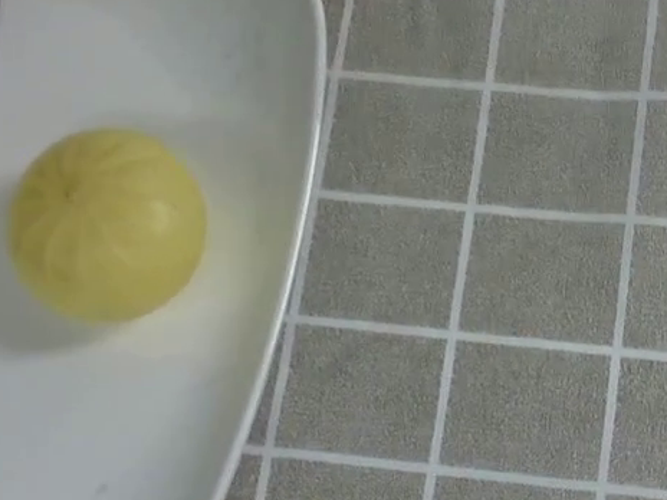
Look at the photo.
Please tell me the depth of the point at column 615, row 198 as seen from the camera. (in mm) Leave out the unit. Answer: 384
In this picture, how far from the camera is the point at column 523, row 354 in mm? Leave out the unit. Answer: 375
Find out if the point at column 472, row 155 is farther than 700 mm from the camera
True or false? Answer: False.
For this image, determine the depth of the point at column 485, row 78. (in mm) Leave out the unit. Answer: 406
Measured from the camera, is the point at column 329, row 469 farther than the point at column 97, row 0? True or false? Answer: False.
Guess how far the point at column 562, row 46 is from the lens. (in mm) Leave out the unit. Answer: 405
